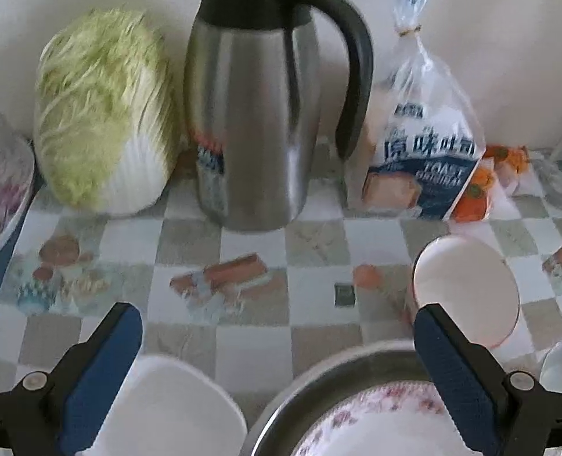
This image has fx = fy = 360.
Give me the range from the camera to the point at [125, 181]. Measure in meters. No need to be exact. 0.31
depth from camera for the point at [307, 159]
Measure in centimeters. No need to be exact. 35
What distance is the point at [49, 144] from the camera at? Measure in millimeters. 255
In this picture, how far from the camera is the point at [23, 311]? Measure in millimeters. 292
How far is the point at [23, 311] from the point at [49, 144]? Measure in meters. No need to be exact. 0.18
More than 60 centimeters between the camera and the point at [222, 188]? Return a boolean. False
